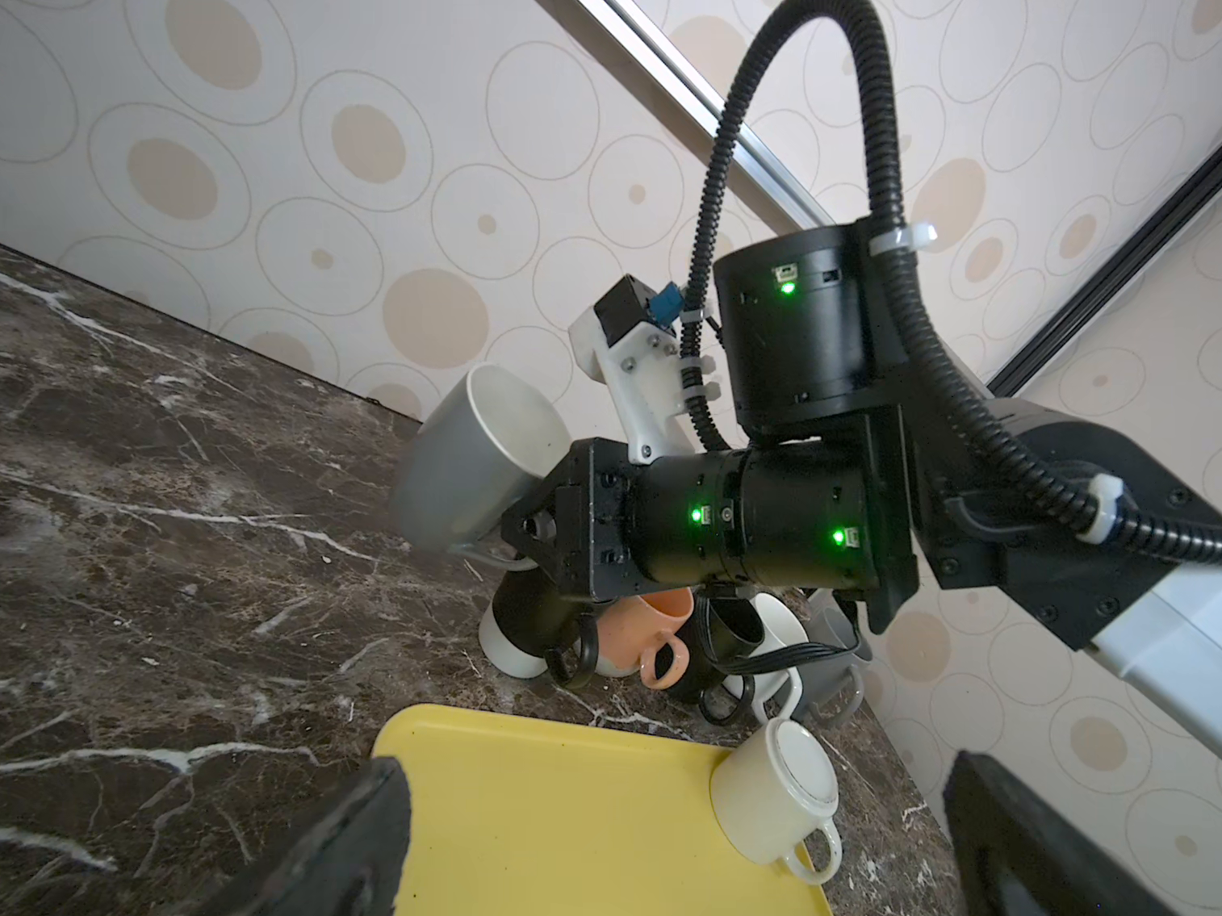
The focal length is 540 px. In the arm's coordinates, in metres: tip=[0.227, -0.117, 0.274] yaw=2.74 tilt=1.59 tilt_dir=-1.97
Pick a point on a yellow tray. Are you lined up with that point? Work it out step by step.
Yellow tray: pixel (569, 860)
Going straight down, the gripper lands: below the picture
Offset right in the picture ≈ 0.117 m
Offset up in the picture ≈ 0.162 m
Picture right, in the arm's axes = (cos(yaw), sin(yaw)) = (cos(2.74), sin(2.74)) = (-0.920, 0.391)
Picture up, in the arm's axes = (-sin(yaw), cos(yaw)) = (-0.391, -0.920)
Move = offset right × picture right + offset up × picture up = 0.117 × (-0.920, 0.391) + 0.162 × (-0.391, -0.920) = (-0.171, -0.103) m
Goal = tip + move = (0.227, -0.117) + (-0.171, -0.103) = (0.056, -0.220) m
Length of the move = √((-0.171)² + (-0.103)²) = 0.200 m
Lined up (within 0.02 m)? 0.200 ≥ 0.02, so no
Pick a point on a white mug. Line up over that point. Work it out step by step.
White mug: pixel (774, 783)
Going straight down, the gripper lands: below the picture
Offset right in the picture ≈ 0.254 m
Offset up in the picture ≈ 0.234 m
Picture right, in the arm's axes = (cos(yaw), sin(yaw)) = (cos(2.74), sin(2.74)) = (-0.920, 0.391)
Picture up, in the arm's axes = (-sin(yaw), cos(yaw)) = (-0.391, -0.920)
Move = offset right × picture right + offset up × picture up = 0.254 × (-0.920, 0.391) + 0.234 × (-0.391, -0.920) = (-0.325, -0.116) m
Goal = tip + move = (0.227, -0.117) + (-0.325, -0.116) = (-0.098, -0.233) m
Length of the move = √((-0.325)² + (-0.116)²) = 0.345 m
Lined up to begin with (within 0.02 m)? 0.345 ≥ 0.02, so no
